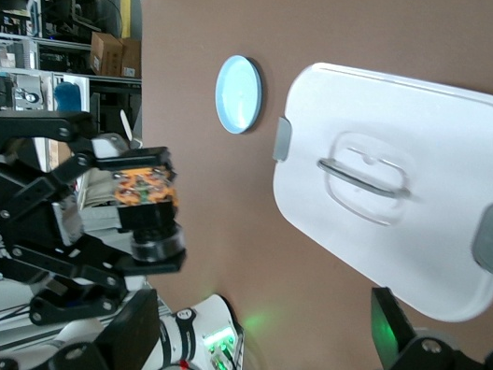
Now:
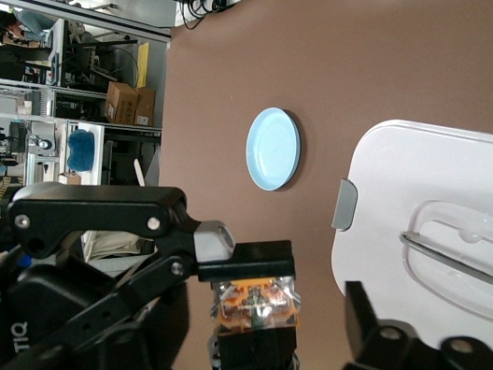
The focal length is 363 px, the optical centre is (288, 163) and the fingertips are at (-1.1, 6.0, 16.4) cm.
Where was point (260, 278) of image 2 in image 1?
[139, 168]
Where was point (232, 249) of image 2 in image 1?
[122, 150]
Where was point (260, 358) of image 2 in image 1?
[147, 222]
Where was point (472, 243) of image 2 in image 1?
[372, 165]
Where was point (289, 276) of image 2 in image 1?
[159, 166]
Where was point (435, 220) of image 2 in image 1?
[348, 148]
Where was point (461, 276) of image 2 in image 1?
[362, 191]
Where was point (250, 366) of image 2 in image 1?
[141, 228]
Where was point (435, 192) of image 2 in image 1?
[347, 125]
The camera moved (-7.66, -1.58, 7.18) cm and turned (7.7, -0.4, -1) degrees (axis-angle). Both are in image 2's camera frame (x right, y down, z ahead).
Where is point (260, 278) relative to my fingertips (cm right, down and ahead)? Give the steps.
Match in image 1: (139, 168)
Lens distortion: small
With the camera's turn undone = (139, 168) rotated by (-7.7, 0.4, 1) degrees = (140, 214)
Parallax in x = 140 - 260 = -120 px
Pixels from centre = 140 - 288 = -148 px
Depth = (focal length * move right - pixels from centre * move ahead) / parallax = (363 * (-7.66) - (-148) * 7.18) / (-120) = (-2780.58 - (-1062.64)) / (-120) = -1717.94 / (-120) = 14.3 cm
Right of the camera = (x - centre x) * depth / focal length = (260 - 288) * 14.3 / 363 = -1.1 cm
Down from the camera = (y - centre y) * depth / focal length = (278 - 163) * 14.3 / 363 = 4.5 cm
Offset = (right, down, depth) - fingertips = (-1.1, 4.5, 14.3) - (-1.1, 6.0, 16.4) = (0.0, -1.5, -2.1) cm
Is that point where the fingertips would close? maybe
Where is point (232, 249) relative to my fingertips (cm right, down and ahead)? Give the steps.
Match in image 1: (122, 150)
Lens distortion: small
With the camera's turn undone = (122, 150) rotated by (-7.7, 0.4, 1) degrees = (124, 196)
Parallax in x = 124 - 232 = -108 px
Pixels from centre = 124 - 288 = -164 px
Depth = (focal length * move right - pixels from centre * move ahead) / parallax = (363 * (-7.66) - (-164) * 7.18) / (-108) = (-2780.58 - (-1177.52)) / (-108) = -1603.06 / (-108) = 14.8 cm
Right of the camera = (x - centre x) * depth / focal length = (232 - 288) * 14.8 / 363 = -2.3 cm
Down from the camera = (y - centre y) * depth / focal length = (249 - 163) * 14.8 / 363 = 3.5 cm
Offset = (right, down, depth) - fingertips = (-2.3, 3.5, 14.8) - (-1.1, 6.0, 16.4) = (-1.2, -2.5, -1.6) cm
Is that point where the fingertips would close? no
